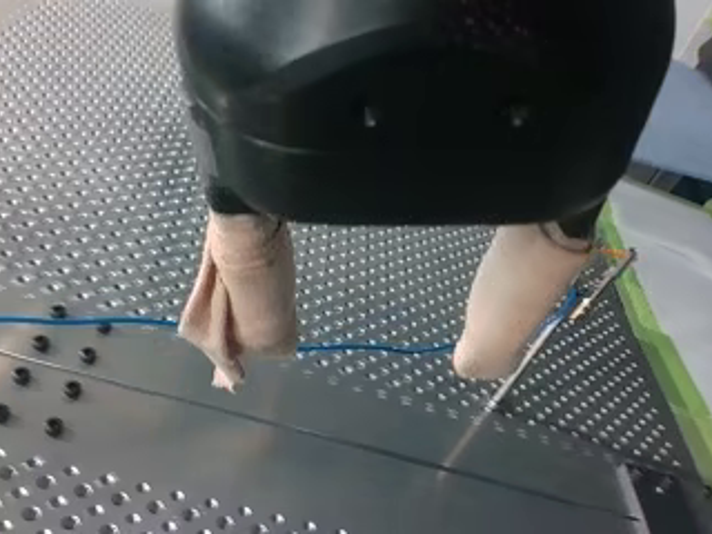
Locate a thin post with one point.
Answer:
(532, 352)

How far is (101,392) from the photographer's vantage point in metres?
0.42

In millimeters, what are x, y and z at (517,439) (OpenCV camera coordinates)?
(126, 135, 526)

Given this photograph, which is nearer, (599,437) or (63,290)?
(63,290)

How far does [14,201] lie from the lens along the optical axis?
0.53 metres

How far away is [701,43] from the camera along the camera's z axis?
1619 millimetres

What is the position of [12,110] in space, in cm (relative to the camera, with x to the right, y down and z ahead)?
(-31.4, -14.3, 62.1)

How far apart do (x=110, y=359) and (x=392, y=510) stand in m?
0.21

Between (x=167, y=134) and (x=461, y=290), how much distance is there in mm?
335

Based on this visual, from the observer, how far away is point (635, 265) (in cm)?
86.5

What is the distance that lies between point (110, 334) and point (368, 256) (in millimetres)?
269

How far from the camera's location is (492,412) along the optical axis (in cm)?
53.9

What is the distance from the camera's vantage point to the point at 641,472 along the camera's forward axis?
543 millimetres

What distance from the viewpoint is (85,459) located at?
38.0 cm

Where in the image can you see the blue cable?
(370,348)

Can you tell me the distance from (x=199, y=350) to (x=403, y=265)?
251 millimetres

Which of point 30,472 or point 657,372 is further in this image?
point 657,372

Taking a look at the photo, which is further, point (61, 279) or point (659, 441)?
point (659, 441)

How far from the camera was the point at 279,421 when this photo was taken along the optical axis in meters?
0.45
